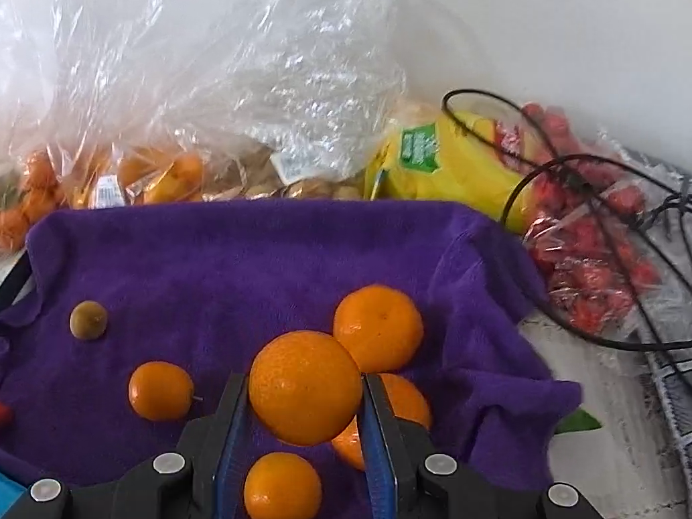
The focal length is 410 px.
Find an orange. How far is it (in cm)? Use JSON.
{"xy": [305, 387], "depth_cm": 10.2}
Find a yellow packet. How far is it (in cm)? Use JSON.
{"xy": [438, 160], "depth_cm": 26.1}
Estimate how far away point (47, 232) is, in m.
0.295
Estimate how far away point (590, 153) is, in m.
0.234
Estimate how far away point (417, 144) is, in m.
0.267
